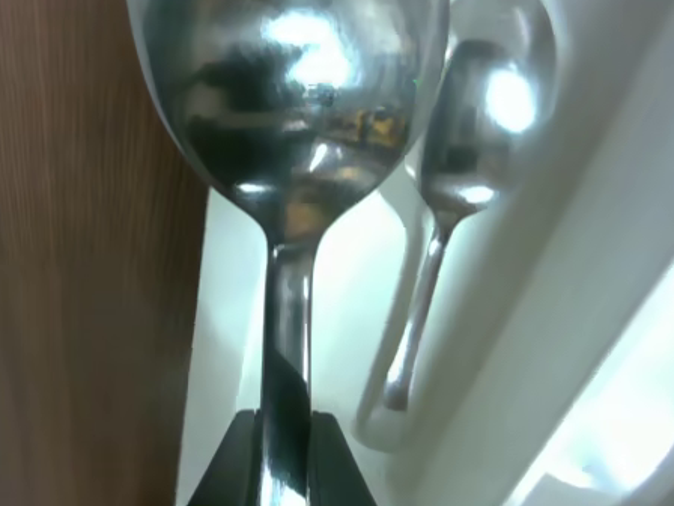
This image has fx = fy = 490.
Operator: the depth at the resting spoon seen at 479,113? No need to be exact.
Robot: ~15 cm
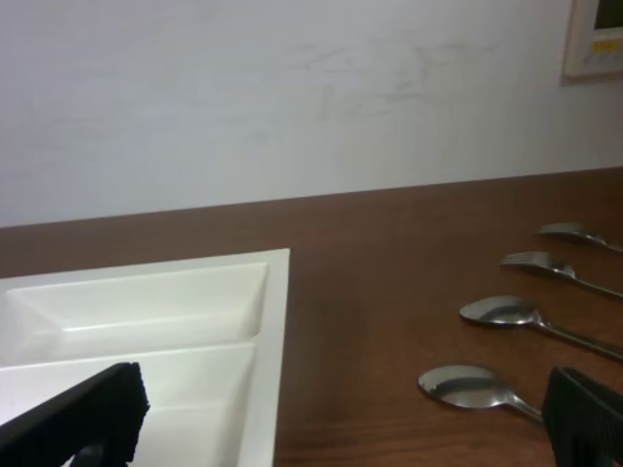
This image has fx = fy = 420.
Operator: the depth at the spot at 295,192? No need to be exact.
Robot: ~63 cm
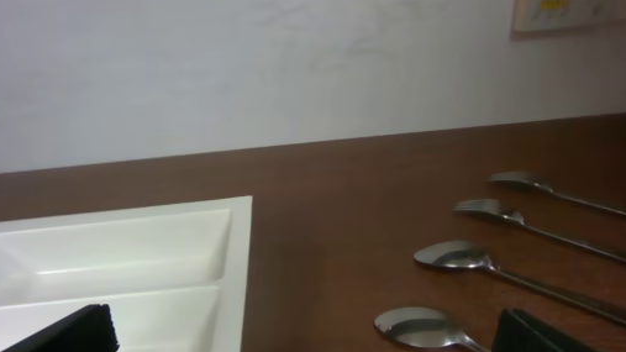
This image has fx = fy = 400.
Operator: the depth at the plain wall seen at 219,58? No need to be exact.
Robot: ~57 cm
